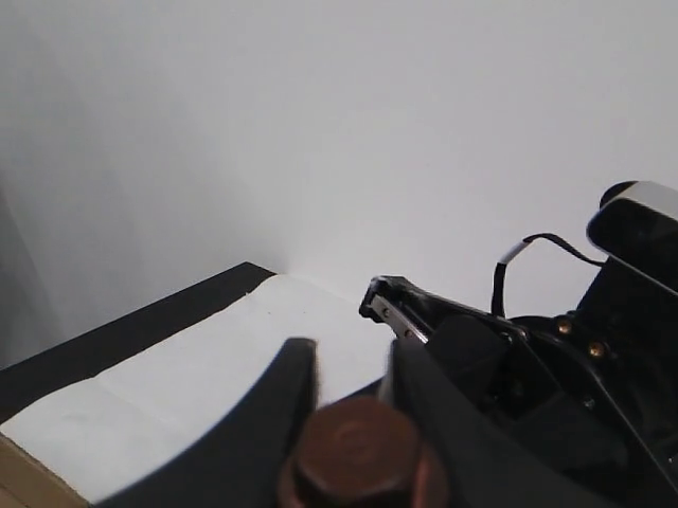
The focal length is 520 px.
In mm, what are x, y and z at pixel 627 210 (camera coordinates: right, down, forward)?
(99, -7, 182)

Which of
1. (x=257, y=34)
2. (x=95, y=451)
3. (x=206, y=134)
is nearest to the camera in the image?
(x=95, y=451)

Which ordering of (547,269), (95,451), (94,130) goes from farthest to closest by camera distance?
(94,130)
(547,269)
(95,451)

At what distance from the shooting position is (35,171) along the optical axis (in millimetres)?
1108

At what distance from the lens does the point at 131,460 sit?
1.581 ft

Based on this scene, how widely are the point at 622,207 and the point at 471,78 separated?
431 millimetres

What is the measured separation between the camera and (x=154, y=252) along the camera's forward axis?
0.992 m

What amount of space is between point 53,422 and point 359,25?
535 mm

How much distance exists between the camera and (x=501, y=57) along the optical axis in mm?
557

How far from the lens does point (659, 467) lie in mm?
150

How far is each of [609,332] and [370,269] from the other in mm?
570

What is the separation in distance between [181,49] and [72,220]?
0.510m

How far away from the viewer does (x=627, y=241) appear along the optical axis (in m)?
0.184

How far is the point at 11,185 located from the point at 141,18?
0.610 metres

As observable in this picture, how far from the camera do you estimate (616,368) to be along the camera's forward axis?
0.570 feet

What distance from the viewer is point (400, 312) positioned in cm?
22.0

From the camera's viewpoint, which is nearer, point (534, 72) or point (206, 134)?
point (534, 72)

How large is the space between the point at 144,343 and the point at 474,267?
0.420m

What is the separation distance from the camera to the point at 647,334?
0.185m

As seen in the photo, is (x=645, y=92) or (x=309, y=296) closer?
(x=645, y=92)

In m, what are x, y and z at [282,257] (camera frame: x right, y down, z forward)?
(-0.091, 0.042, 0.830)

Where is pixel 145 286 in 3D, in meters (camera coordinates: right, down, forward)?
(-0.384, 0.109, 1.040)

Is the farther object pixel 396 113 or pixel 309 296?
pixel 309 296
